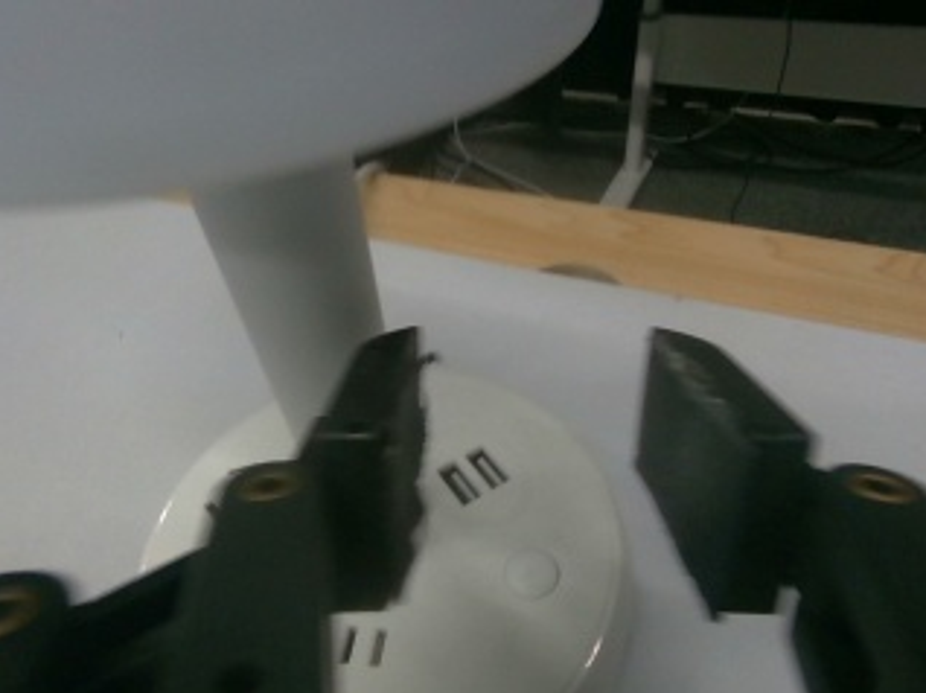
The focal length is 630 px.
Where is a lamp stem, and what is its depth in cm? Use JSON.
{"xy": [281, 222], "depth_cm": 8.5}
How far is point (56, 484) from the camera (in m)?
0.21
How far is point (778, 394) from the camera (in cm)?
22.2
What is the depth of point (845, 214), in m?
1.54
